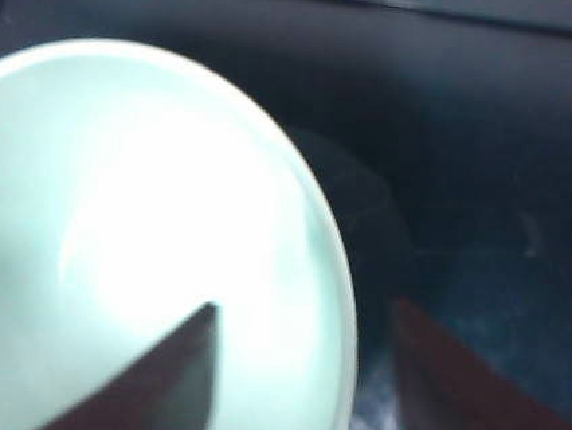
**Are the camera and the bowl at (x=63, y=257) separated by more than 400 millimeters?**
no

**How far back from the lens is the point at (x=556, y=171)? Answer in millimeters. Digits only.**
153

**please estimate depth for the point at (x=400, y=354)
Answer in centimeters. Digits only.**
11.1

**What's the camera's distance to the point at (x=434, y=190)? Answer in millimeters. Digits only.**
161

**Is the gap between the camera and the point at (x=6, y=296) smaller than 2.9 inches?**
no

